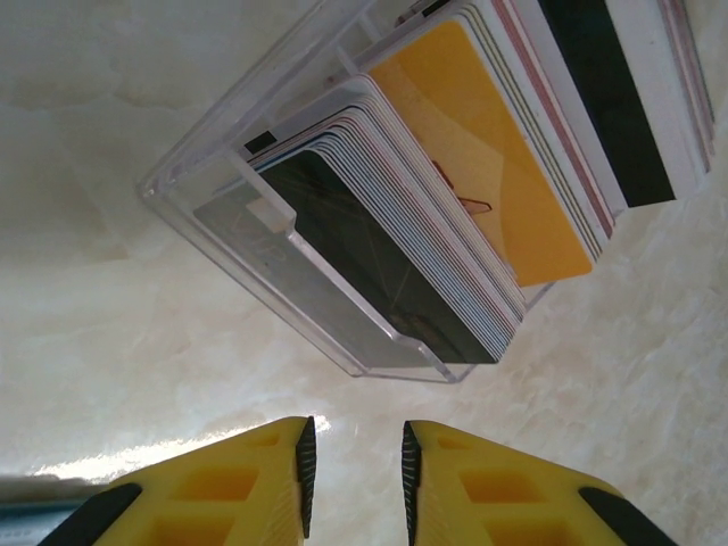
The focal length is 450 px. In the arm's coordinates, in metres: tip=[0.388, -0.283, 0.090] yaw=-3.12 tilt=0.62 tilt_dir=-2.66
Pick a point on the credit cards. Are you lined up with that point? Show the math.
Credit cards: pixel (375, 272)
Where the gripper would land if lowered vertically: (245, 341)
Offset right in the image: about 0.022 m
Offset up in the image: about 0.030 m
Image right, in the arm's axes = (cos(yaw), sin(yaw)) = (cos(-3.12), sin(-3.12)) = (-1.000, -0.022)
Image up, in the arm's axes = (-sin(yaw), cos(yaw)) = (0.022, -1.000)
Move = offset right * image right + offset up * image up = 0.022 * (-1.000, -0.022) + 0.030 * (0.022, -1.000) = (-0.021, -0.030) m
New position = tip + move = (0.388, -0.283) + (-0.021, -0.030) = (0.367, -0.313) m
Length of the move = sqrt((-0.021)^2 + (-0.030)^2) = 0.037 m
Lined up (within 0.02 m)? 0.037 >= 0.02, so no
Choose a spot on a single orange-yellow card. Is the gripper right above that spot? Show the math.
Single orange-yellow card: pixel (490, 171)
Where the gripper would land if lowered vertically: (245, 341)
Offset right in the image: about 0.048 m
Offset up in the image: about 0.057 m
Image right, in the arm's axes = (cos(yaw), sin(yaw)) = (cos(-3.12), sin(-3.12)) = (-1.000, -0.022)
Image up, in the arm's axes = (-sin(yaw), cos(yaw)) = (0.022, -1.000)
Move = offset right * image right + offset up * image up = 0.048 * (-1.000, -0.022) + 0.057 * (0.022, -1.000) = (-0.047, -0.058) m
New position = tip + move = (0.388, -0.283) + (-0.047, -0.058) = (0.341, -0.341) m
Length of the move = sqrt((-0.047)^2 + (-0.058)^2) = 0.075 m
Lined up (within 0.02 m)? 0.075 >= 0.02, so no
